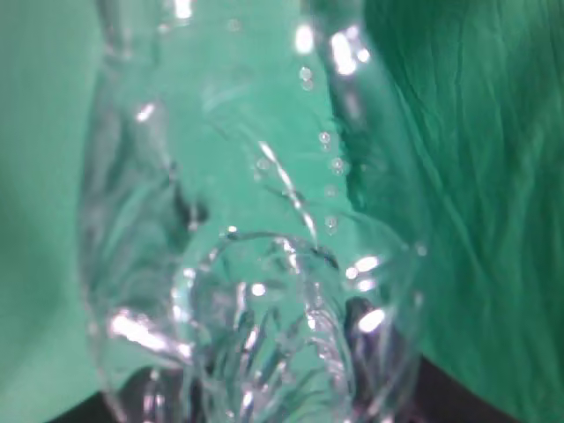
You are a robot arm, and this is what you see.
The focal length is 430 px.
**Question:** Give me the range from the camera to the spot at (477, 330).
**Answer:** 0.362 m

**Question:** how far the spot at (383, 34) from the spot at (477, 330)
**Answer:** 0.272 m

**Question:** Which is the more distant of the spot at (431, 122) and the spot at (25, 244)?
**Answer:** The spot at (431, 122)

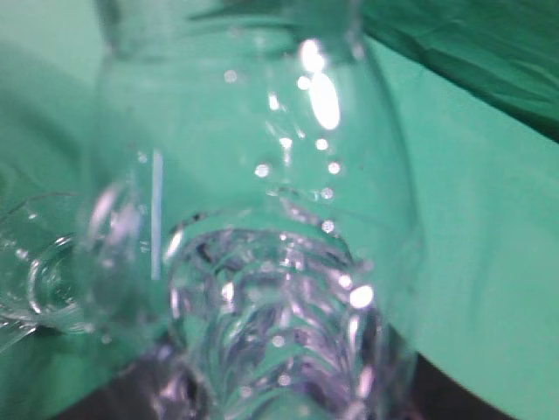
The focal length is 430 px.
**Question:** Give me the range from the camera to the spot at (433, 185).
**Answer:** 0.410 m

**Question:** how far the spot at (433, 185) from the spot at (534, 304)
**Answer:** 0.130 m

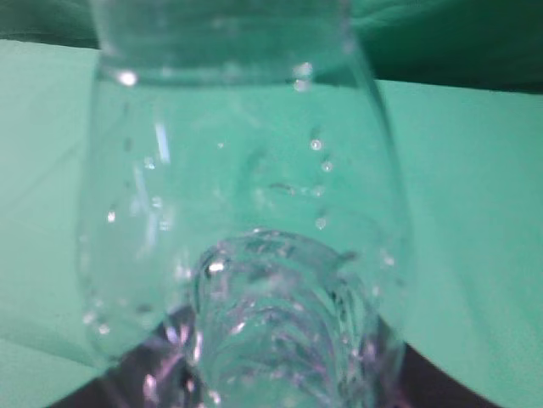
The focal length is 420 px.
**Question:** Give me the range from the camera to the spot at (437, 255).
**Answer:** 0.254 m

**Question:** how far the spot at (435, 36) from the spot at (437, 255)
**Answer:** 0.248 m

